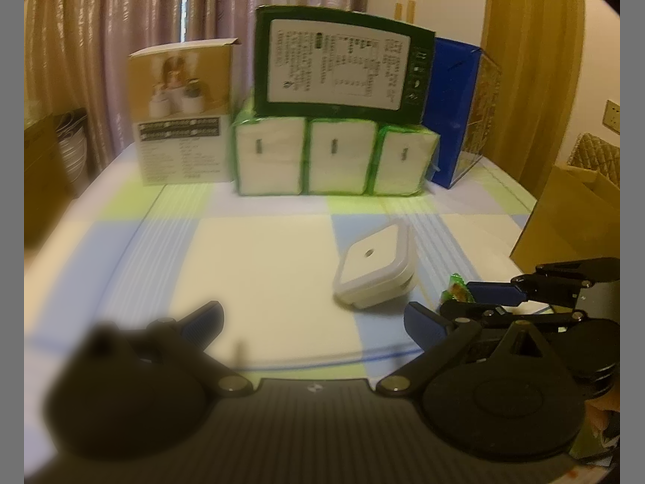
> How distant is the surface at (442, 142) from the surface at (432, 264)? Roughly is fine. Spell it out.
Two hundred thirteen millimetres
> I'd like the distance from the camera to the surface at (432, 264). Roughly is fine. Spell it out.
Two hundred sixty-two millimetres
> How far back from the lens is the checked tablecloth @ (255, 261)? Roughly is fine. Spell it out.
Two hundred forty-seven millimetres
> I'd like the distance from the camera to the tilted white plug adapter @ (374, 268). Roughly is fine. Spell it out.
One hundred eighty-nine millimetres
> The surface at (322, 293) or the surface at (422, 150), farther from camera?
The surface at (422, 150)
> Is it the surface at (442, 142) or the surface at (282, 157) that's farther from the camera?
The surface at (442, 142)
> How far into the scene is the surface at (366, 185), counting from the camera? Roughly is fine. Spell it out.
Three hundred forty-nine millimetres
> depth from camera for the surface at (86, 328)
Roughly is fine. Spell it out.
One hundred sixty-two millimetres
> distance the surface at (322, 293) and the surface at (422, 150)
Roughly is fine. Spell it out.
Two hundred twenty-three millimetres
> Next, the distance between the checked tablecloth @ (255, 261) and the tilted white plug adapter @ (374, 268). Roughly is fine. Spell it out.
One hundred eleven millimetres
